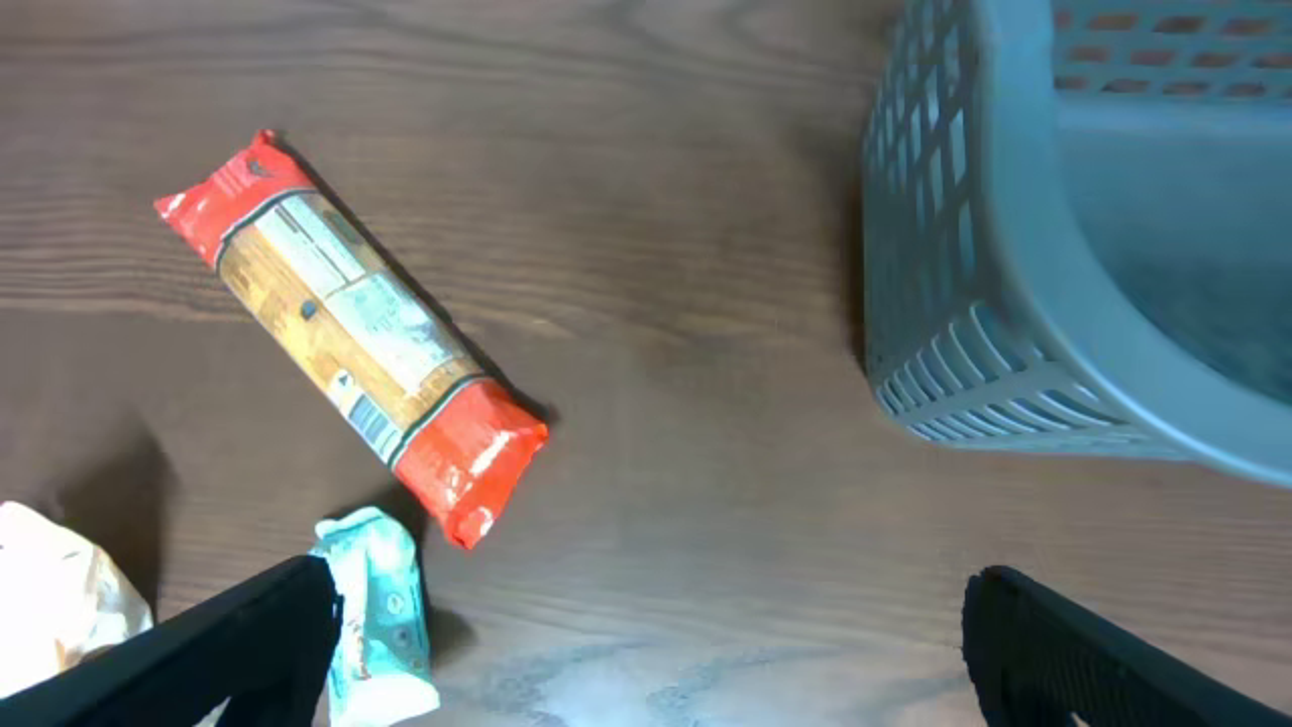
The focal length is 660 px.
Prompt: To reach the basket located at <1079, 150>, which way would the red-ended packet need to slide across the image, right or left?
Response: Right

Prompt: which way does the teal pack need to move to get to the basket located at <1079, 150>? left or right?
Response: Right

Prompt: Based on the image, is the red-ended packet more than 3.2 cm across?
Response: Yes

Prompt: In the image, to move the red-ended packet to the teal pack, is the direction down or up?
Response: Down

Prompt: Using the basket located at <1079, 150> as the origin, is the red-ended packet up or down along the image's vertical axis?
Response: Down

